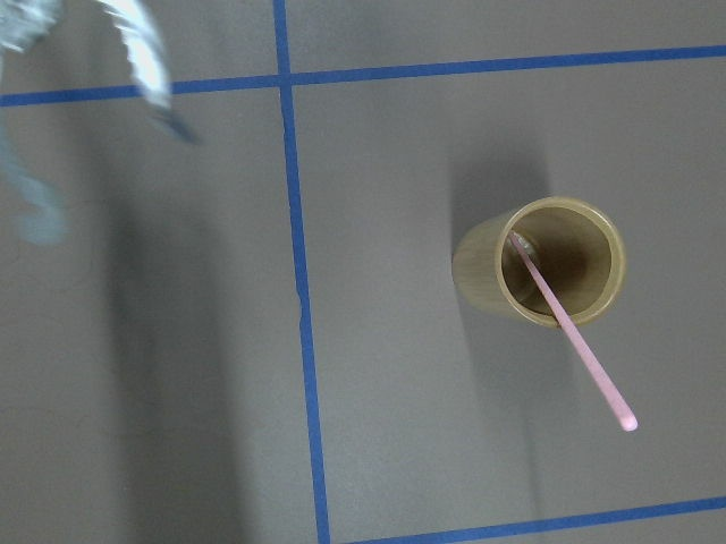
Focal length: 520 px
Query: How far away from the viewer does the tan cup at [542, 262] sit?
Result: 43.1 cm.
Query: How far is the tan cup at [542, 262] from pixel [555, 133]?
Result: 11.4 cm.
Query: Using depth, how far is pixel [697, 84] from pixel [267, 425]?
Result: 47.3 cm.
Query: What distance separates pixel [330, 495] from pixel [505, 49]?
Result: 40.5 cm.
Query: Please give distance of pixel [667, 213] from pixel [613, 138].
Result: 8.0 cm.
Query: How much distance separates the camera from pixel [330, 495]?
Result: 43.4 cm.
